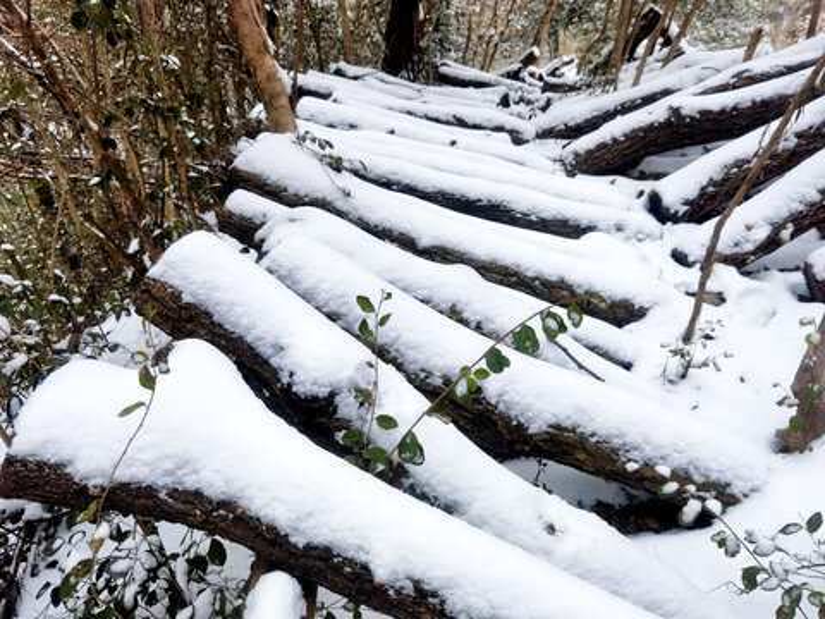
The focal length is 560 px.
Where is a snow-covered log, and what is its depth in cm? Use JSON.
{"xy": [449, 234], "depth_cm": 143.3}
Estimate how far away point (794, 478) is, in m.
0.964
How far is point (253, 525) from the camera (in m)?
0.725
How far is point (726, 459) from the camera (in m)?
0.966
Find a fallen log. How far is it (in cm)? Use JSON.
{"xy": [513, 391], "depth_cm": 98.2}
